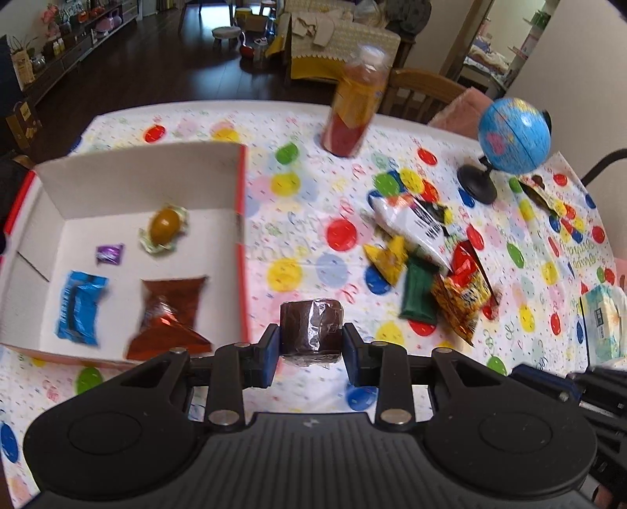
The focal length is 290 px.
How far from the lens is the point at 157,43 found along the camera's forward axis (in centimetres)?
206.4

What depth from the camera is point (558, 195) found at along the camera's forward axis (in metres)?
0.549

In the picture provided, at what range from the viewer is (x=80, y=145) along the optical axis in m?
0.380

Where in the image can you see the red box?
(238,251)

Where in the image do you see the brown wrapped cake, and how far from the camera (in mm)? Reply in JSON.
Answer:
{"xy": [311, 327], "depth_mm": 144}

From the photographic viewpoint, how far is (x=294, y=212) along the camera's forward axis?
38.5 centimetres

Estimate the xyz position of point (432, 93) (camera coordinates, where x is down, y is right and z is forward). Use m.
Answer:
(-0.520, 0.379, 0.747)

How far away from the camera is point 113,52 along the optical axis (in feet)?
6.303

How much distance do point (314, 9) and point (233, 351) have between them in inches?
102.31

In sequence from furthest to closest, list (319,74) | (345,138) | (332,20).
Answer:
1. (319,74)
2. (332,20)
3. (345,138)

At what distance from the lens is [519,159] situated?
0.361 m

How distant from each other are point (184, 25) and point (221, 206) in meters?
3.642

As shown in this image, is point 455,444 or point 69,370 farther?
point 69,370

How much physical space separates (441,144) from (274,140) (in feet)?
1.172

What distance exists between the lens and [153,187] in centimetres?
30.9

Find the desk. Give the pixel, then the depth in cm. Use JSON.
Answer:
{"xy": [297, 219], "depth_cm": 38.0}

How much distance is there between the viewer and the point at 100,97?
152.7 centimetres

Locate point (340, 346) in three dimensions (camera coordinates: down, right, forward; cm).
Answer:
(4.3, 1.5, 14.3)

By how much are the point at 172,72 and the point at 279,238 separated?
2294mm

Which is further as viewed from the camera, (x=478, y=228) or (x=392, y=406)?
(x=478, y=228)
